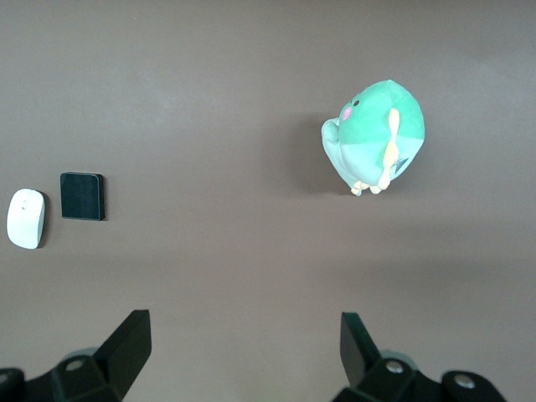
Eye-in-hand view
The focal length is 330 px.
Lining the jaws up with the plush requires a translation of 13.6 cm to the right and 10.9 cm up.
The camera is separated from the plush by 38.0 cm.
